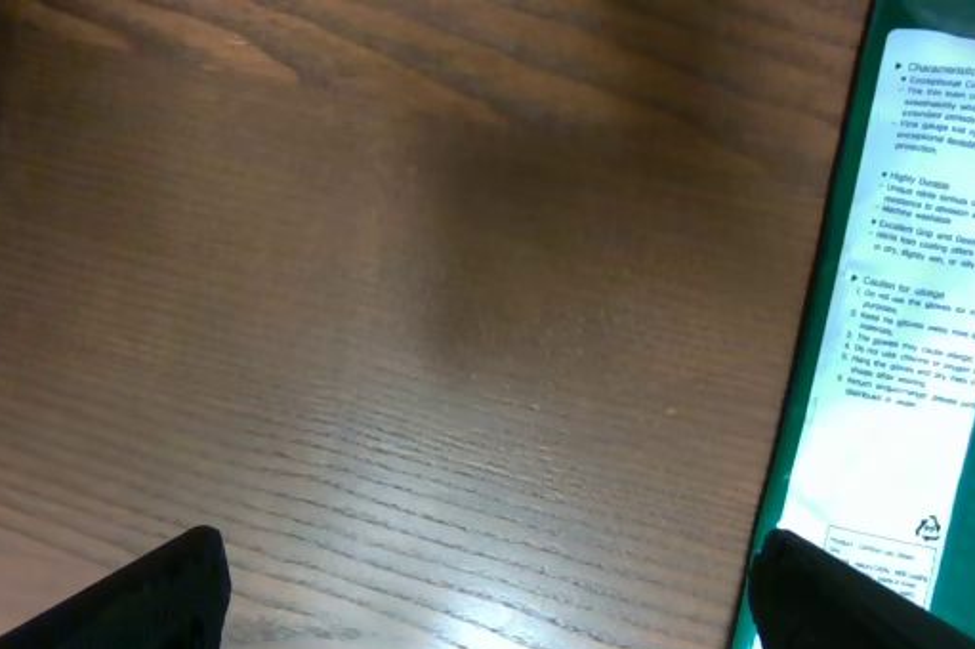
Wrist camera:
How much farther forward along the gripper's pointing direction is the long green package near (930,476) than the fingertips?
3.3 inches
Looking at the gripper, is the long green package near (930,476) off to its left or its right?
right
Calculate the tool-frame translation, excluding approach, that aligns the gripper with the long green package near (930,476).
right 5.5 inches, then down 1.9 inches
